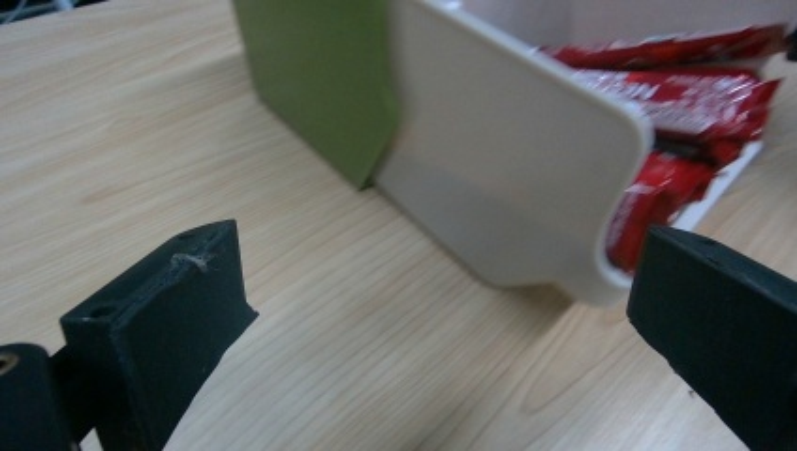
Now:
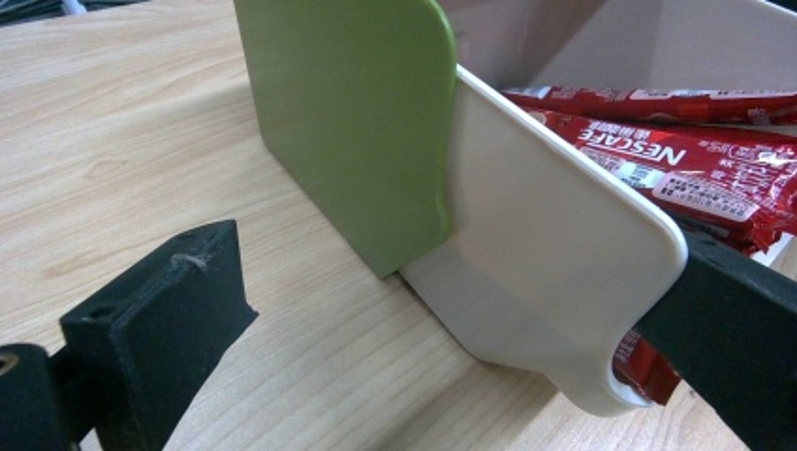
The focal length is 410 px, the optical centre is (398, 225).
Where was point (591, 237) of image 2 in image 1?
[482, 80]
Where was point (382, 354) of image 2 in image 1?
[361, 243]
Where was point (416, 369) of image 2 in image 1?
[389, 252]
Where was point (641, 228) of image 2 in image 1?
[506, 58]
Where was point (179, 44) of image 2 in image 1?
[178, 24]
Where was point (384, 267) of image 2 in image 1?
[358, 176]
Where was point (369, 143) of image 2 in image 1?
[334, 59]
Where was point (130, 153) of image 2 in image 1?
[144, 110]
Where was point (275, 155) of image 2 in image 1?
[267, 104]
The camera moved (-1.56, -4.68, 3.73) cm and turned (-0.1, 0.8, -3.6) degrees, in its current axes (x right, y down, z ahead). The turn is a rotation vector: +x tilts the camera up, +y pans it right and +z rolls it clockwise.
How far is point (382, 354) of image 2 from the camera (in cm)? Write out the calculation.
Same point in image 1: (361, 243)
Lens distortion: small
With the camera's turn undone = (361, 243) rotated by (0.1, -0.8, 3.6) degrees = (354, 240)
Disparity in y = 240 - 354 = -114 px
Pixels from centre = 240 - 225 = 15 px
Depth = (focal length × move down - pixels from centre × move ahead) / disparity = (410 × (-4.68) - 15 × 3.73) / (-114) = (-1918.8 - 55.95) / (-114) = -1974.75 / (-114) = 17.3 cm
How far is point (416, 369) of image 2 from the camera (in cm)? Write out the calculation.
Same point in image 1: (389, 252)
Lens distortion: small
With the camera's turn undone = (389, 252) rotated by (0.1, -0.8, 3.6) degrees = (382, 250)
Disparity in y = 250 - 369 = -119 px
Pixels from centre = 250 - 225 = 25 px
Depth = (focal length × move down - pixels from centre × move ahead) / disparity = (410 × (-4.68) - 25 × 3.73) / (-119) = (-1918.8 - 93.25) / (-119) = -2012.05 / (-119) = 16.9 cm
